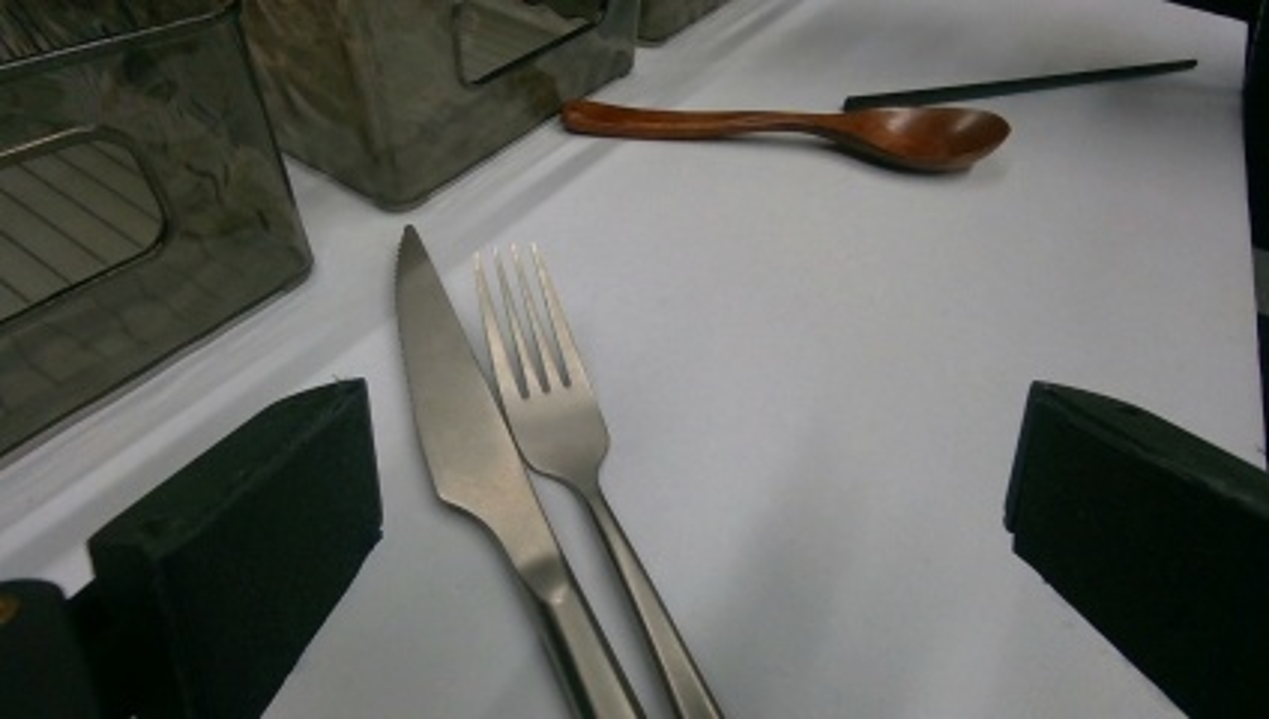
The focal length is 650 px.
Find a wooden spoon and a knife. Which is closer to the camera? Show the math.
Wooden spoon: at (917, 139), depth ≈ 26.1 cm
Knife: at (465, 438), depth ≈ 16.1 cm
Depths: 16.1 < 26.1
Answer: knife
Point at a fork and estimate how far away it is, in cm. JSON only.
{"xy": [543, 384], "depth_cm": 18.1}
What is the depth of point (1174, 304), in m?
0.229
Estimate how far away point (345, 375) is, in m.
0.175
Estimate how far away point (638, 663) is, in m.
0.135
